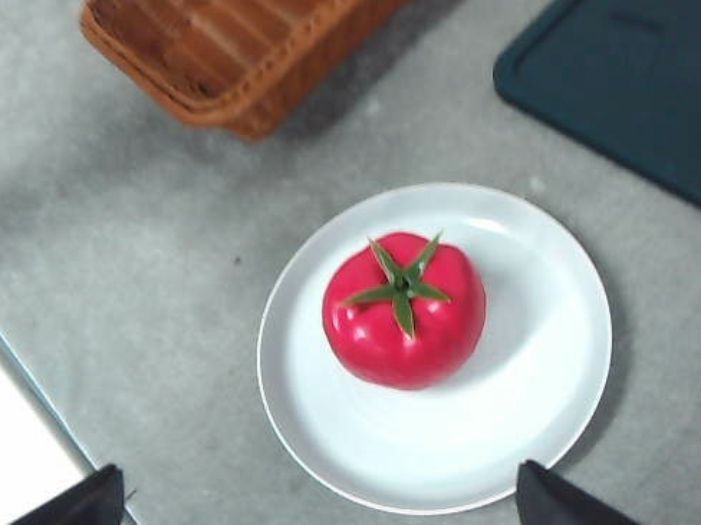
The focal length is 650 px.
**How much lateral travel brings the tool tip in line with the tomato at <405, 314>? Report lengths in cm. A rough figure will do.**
4 cm right

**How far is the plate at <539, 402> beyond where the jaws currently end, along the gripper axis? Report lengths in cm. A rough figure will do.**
18 cm

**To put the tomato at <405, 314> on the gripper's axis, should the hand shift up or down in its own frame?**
down

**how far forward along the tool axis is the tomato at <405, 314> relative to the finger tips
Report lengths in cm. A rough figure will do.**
18 cm

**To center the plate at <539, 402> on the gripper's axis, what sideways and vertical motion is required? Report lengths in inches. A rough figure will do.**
4 in right, then 3 in down

